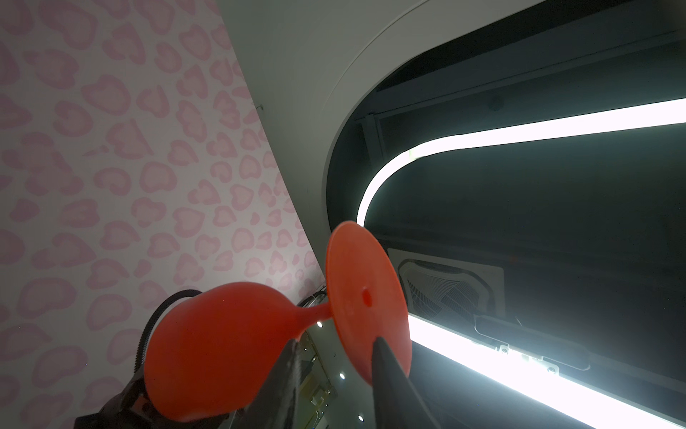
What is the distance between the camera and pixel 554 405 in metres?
0.444

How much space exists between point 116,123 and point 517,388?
3.148 feet

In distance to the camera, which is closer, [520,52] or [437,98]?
[520,52]

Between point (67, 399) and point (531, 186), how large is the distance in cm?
226.8

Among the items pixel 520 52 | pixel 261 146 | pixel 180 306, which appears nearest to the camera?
pixel 180 306

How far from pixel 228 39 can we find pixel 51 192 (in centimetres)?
50.4

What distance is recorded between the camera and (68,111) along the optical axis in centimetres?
44.8

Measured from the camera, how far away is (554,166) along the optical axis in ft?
5.041

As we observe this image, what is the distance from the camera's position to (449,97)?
5.847ft

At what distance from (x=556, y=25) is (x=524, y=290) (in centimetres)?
155.8

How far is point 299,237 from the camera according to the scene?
862 mm

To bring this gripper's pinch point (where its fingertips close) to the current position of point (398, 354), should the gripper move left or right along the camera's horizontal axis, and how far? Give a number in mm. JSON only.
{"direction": "right", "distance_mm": 41}

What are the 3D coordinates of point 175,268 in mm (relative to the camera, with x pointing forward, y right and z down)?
(592, -391, 124)

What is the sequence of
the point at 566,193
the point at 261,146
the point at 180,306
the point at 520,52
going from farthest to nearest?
the point at 566,193, the point at 520,52, the point at 261,146, the point at 180,306

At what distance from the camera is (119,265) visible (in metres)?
0.518

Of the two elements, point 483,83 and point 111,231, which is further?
point 483,83

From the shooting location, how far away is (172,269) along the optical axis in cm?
58.9

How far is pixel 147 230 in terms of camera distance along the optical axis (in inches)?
21.59

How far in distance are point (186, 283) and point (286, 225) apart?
323 mm

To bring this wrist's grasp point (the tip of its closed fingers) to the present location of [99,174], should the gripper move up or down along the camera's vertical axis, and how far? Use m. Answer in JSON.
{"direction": "up", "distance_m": 0.126}

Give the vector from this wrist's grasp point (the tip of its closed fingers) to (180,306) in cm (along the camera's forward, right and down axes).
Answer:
(8.6, -11.4, 1.4)

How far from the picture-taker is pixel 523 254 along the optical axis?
1673 millimetres

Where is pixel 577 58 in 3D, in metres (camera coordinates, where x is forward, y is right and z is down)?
(1.322, 1.345, -0.803)

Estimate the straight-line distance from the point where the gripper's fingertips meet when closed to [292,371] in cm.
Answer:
1.9

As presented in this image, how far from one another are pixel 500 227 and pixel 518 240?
148mm

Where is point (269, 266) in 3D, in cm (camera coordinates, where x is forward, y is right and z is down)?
(78.1, -20.9, 15.8)

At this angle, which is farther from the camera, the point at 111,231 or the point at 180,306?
the point at 111,231
